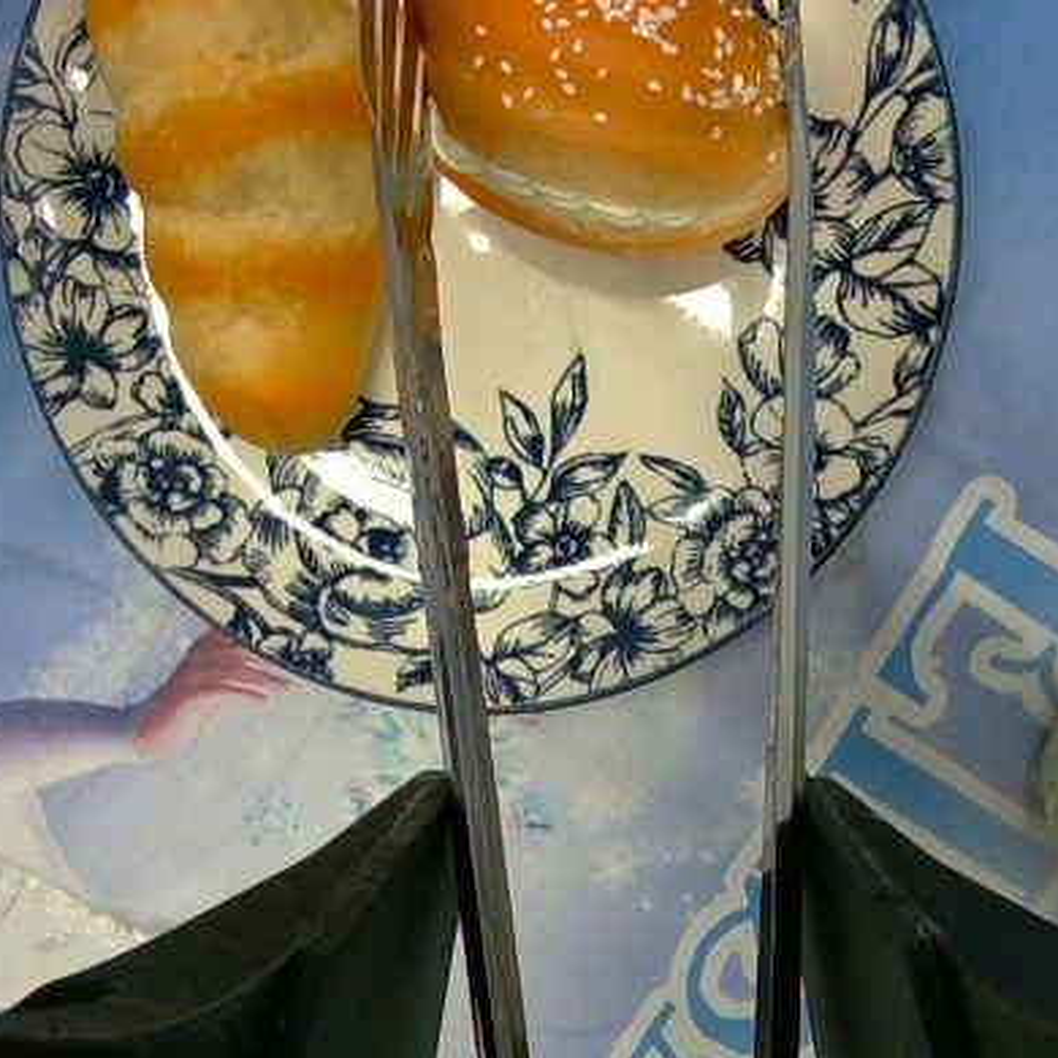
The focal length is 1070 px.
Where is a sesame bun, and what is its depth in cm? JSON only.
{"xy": [606, 96], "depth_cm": 19.8}
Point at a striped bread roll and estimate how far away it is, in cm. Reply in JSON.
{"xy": [253, 191], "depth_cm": 21.7}
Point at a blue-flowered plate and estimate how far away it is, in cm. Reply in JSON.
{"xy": [579, 543], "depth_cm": 26.2}
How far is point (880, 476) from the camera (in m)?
0.238
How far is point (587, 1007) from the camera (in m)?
0.292
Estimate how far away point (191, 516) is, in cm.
26.1
